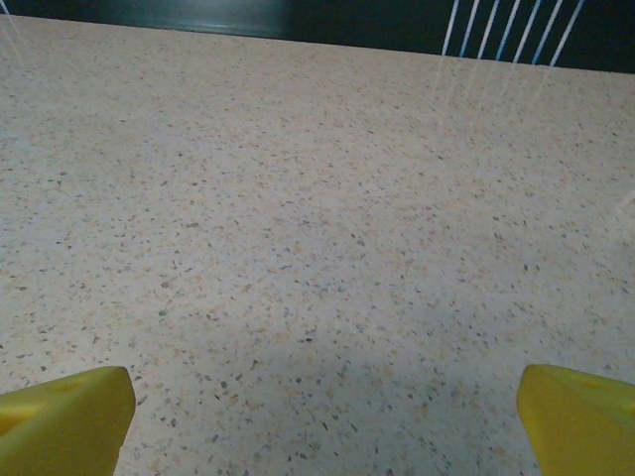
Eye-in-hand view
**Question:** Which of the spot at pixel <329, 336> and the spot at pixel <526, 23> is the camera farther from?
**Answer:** spot at pixel <526, 23>

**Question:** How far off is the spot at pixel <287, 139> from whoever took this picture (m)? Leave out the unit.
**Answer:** 0.298

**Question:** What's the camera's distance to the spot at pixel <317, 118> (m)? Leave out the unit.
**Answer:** 0.319

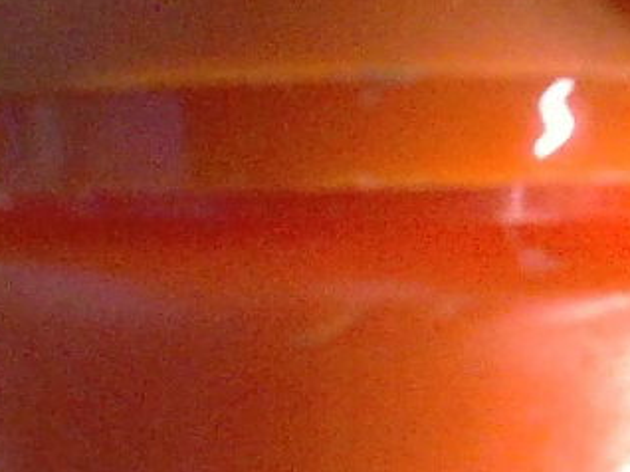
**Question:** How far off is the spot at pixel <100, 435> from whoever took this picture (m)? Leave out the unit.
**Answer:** 0.045

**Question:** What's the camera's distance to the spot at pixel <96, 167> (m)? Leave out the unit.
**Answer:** 0.048

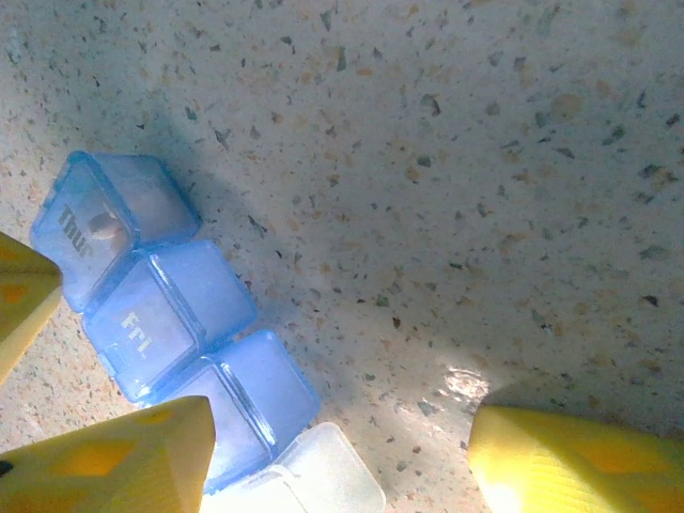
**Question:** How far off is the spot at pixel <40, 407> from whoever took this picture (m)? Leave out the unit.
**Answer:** 0.185

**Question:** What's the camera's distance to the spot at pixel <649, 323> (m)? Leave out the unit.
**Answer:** 0.071

